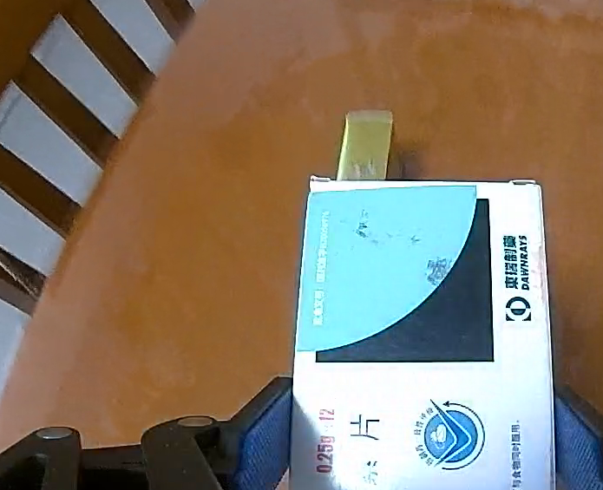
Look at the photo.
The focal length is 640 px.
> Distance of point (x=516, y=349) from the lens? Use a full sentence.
The distance between the lens and point (x=516, y=349) is 124mm.
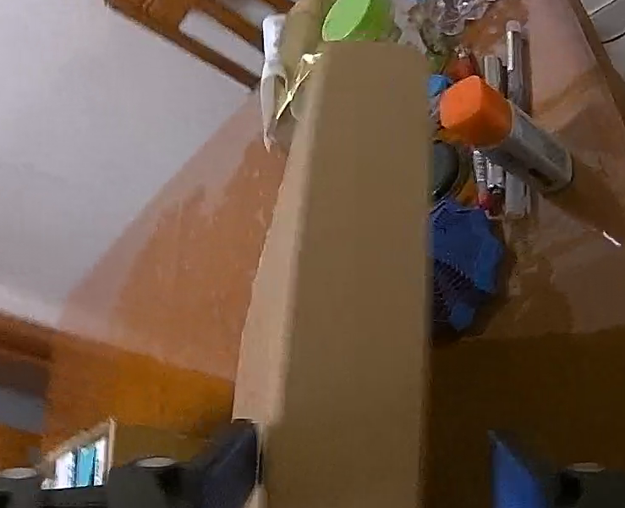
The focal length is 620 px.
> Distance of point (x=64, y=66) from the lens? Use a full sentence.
The distance between the lens and point (x=64, y=66) is 1346mm.
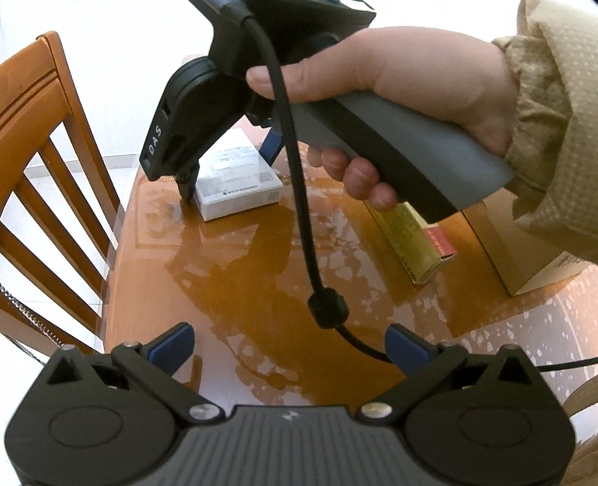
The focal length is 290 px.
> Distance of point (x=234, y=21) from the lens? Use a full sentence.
The distance between the lens and point (x=234, y=21) is 86mm.
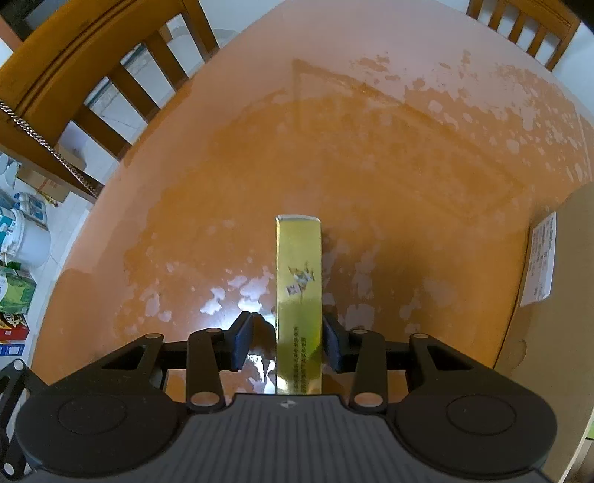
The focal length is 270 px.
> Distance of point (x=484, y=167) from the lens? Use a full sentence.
The distance between the lens and point (x=484, y=167) is 188mm.
